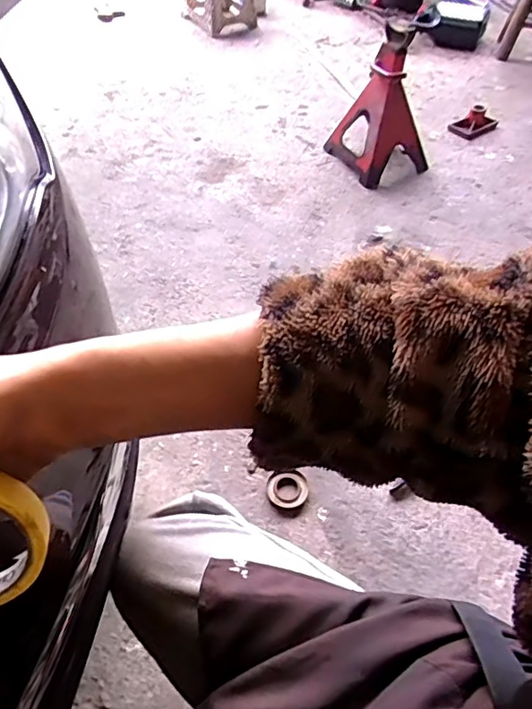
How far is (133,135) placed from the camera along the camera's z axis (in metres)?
1.693

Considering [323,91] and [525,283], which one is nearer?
[525,283]

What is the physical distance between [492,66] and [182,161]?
1.222 meters

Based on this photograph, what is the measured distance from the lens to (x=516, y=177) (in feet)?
4.916

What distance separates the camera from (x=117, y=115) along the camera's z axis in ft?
5.776

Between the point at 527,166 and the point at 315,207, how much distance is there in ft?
2.101

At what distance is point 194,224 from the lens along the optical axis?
143.3cm

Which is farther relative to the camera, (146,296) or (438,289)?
(146,296)

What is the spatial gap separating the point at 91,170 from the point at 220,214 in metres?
0.450

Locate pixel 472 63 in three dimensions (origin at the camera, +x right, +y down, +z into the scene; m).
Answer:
(0.754, -1.065, 1.883)

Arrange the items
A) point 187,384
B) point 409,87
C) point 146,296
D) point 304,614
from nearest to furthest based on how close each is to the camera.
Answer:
point 187,384, point 304,614, point 146,296, point 409,87

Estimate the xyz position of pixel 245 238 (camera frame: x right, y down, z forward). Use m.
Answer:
(-0.054, -0.313, 1.391)

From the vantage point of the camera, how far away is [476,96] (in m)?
1.771

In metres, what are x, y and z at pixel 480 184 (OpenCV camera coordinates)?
(0.629, -0.498, 1.510)

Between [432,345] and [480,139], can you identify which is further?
[480,139]

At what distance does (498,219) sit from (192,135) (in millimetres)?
995

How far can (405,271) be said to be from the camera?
284 mm

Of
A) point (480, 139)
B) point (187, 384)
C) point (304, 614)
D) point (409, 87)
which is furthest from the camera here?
point (409, 87)

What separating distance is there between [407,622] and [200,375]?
359 millimetres

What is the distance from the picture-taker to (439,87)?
176.4 cm

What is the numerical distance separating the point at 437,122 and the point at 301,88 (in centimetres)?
48.1

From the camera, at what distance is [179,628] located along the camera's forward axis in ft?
1.780

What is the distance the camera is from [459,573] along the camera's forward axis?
83.8cm
